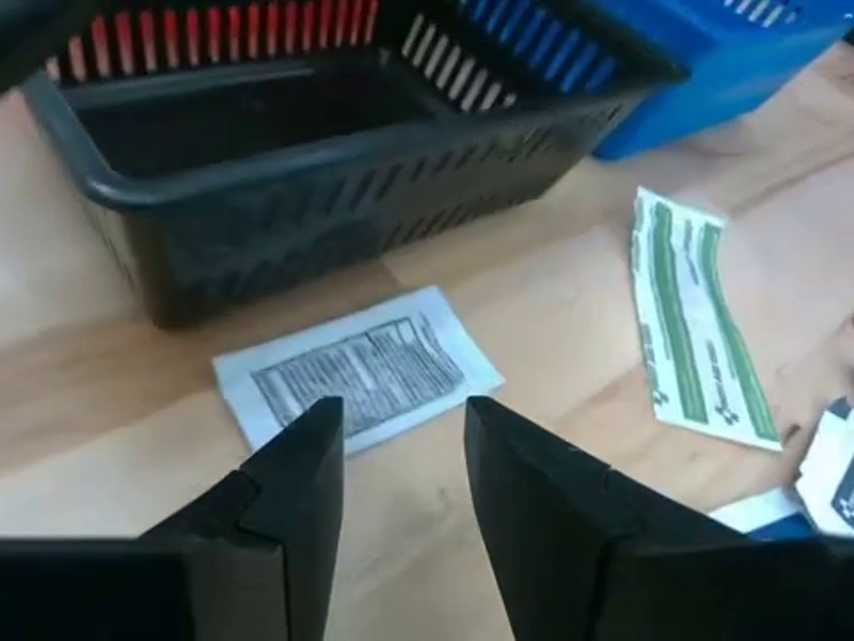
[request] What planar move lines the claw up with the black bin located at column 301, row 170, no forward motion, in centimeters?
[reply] left 1.8 centimetres and up 4.8 centimetres
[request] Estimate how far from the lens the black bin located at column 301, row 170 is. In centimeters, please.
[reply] about 8.8 centimetres
